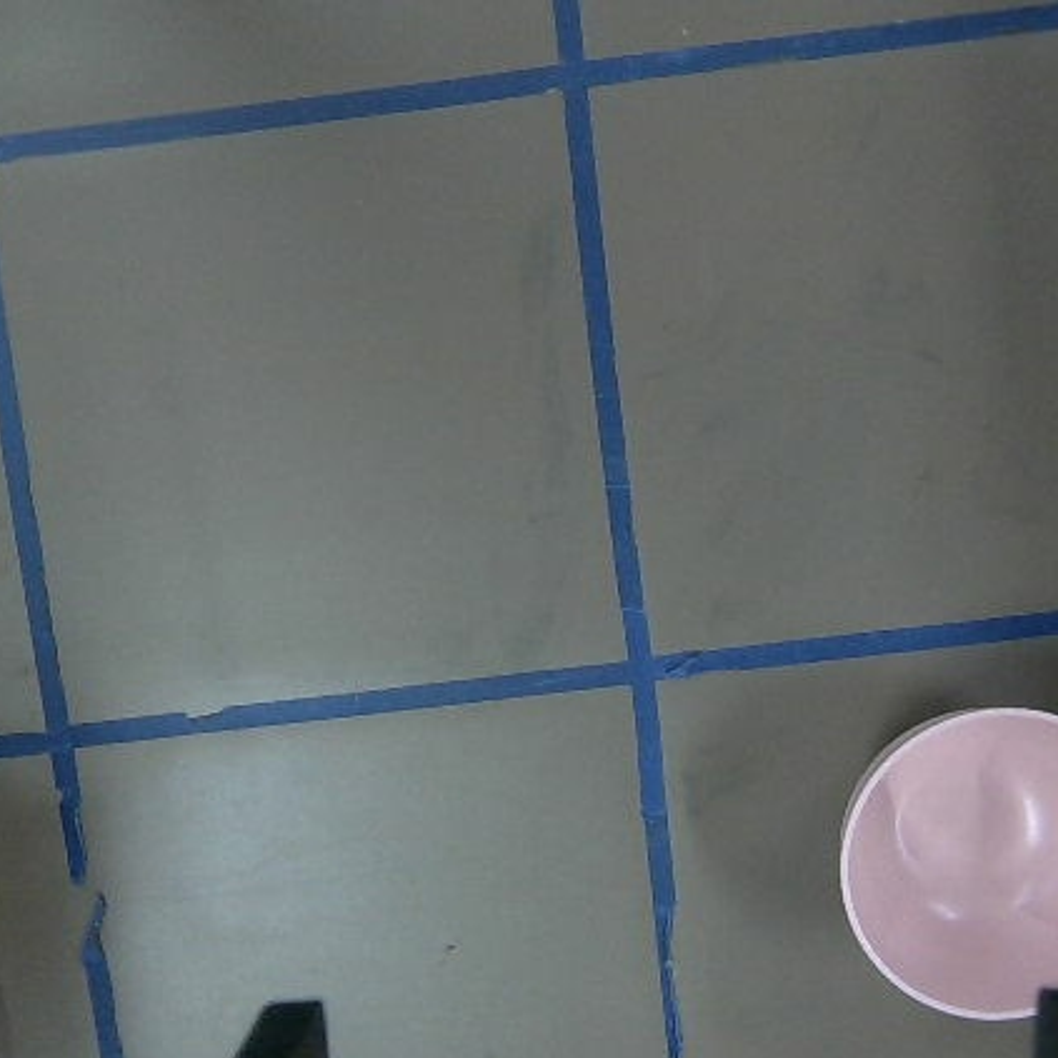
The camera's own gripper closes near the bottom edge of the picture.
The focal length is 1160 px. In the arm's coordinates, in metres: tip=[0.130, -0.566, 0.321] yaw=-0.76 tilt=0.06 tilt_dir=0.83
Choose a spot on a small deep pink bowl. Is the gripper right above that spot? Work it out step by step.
Small deep pink bowl: pixel (1001, 831)
Where the gripper would land: (625, 710)
Offset right in the picture ≈ 0.154 m
Offset up in the picture ≈ -0.053 m
Picture right, in the arm's axes = (cos(yaw), sin(yaw)) = (cos(-0.76), sin(-0.76)) = (0.725, -0.689)
Picture up, in the arm's axes = (-sin(yaw), cos(yaw)) = (0.689, 0.725)
Move = offset right × picture right + offset up × picture up = 0.154 × (0.725, -0.689) + (-0.053) × (0.689, 0.725) = (0.075, -0.145) m
Target = tip + move = (0.130, -0.566) + (0.075, -0.145) = (0.205, -0.711) m
Length of the move = √(0.075² + (-0.145)²) = 0.163 m
Lined up (within 0.02 m)? 0.163 ≥ 0.02, so no
